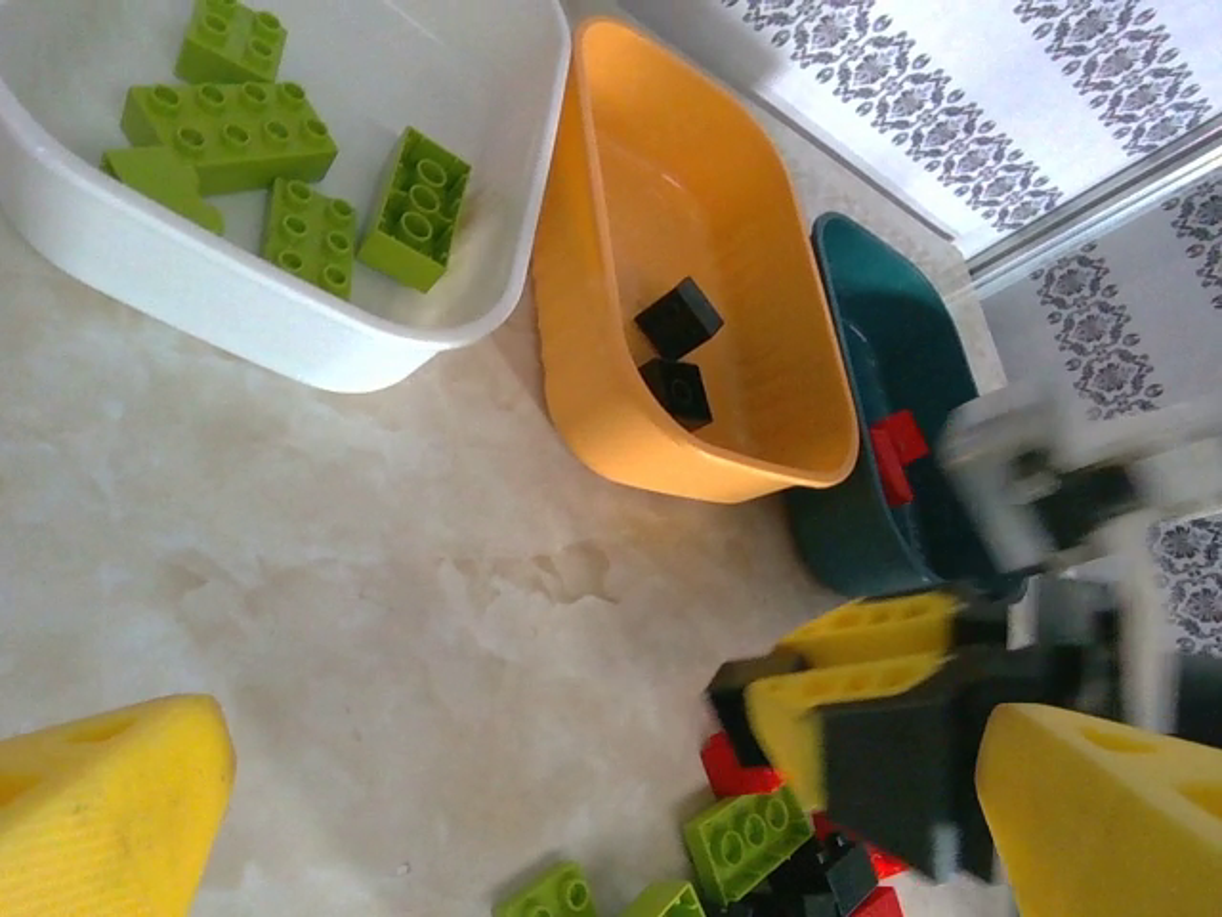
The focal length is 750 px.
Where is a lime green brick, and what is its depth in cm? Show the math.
Position in the image: (249, 134)
Edge pixels: (228, 85), (231, 192)
Size in the image = sqrt((231 - 228)**2 + (192 - 85)**2) = 107 px
True size ~ 3.8 cm
Depth = focal length * true size / size in the image = 750 * 3.8 / 107 = 26.6 cm
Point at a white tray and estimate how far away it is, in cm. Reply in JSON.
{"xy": [468, 71], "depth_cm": 37.7}
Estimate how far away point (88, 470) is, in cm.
21.5
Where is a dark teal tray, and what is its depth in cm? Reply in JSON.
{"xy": [863, 545], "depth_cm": 38.0}
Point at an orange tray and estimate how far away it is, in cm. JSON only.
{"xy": [669, 186], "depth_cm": 46.4}
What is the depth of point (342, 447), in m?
0.269
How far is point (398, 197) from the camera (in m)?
0.302
